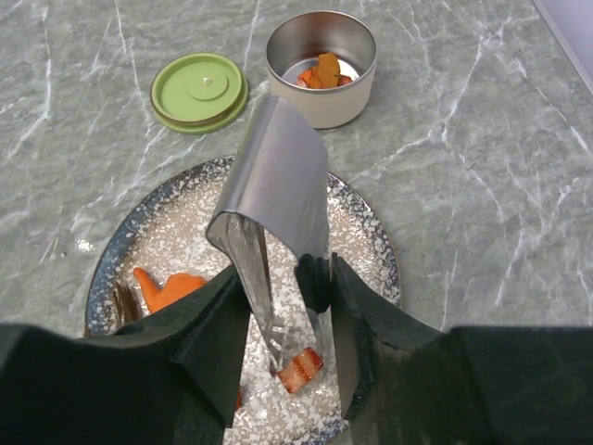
(1) If the robot picked up the lid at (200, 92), which way would it have to carry it in the image to reach the plate at (159, 238), down or up?
Solution: down
(2) Is the tool center point of the end effector to the right of the lid? Yes or no?
Solution: yes
(3) Can you say whether the plate at (159, 238) must move left to come in line with the gripper, which is not moving? Yes or no?
Solution: no
(4) Would going 6cm forward leave the gripper's fingertips short of the plate at (159, 238)? Yes or no?
Solution: yes
